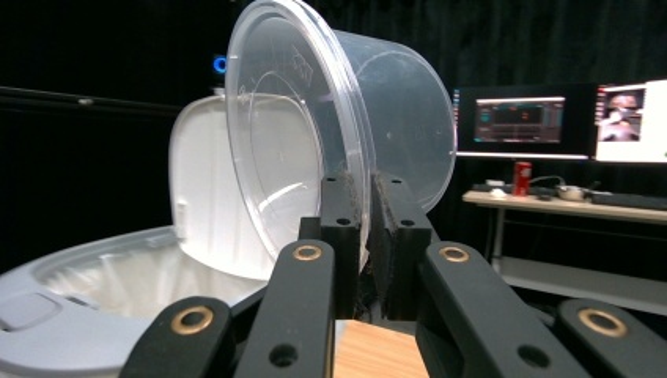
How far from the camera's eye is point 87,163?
99.7 centimetres

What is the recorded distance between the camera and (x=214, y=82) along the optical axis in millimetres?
1423

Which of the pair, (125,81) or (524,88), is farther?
(524,88)

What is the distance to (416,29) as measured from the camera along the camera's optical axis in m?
2.05

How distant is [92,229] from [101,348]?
1079 millimetres

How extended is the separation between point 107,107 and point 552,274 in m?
1.96

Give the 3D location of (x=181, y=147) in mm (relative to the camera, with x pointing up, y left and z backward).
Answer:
(40, 144, -326)

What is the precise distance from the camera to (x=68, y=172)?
95.5 cm

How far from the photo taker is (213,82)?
1413 mm

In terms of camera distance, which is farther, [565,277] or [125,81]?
[565,277]

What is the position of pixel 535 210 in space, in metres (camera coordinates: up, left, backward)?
(-0.083, -0.789, -1.323)

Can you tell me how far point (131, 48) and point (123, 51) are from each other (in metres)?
0.03

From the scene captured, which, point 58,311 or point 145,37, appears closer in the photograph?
point 58,311

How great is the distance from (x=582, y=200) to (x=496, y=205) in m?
0.33

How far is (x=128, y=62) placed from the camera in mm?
1089

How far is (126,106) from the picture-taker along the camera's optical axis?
1.07 m

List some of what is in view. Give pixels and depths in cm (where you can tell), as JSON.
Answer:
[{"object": "tub", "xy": [315, 134]}, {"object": "bin", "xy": [95, 284], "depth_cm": 27.8}]

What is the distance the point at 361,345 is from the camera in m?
0.56
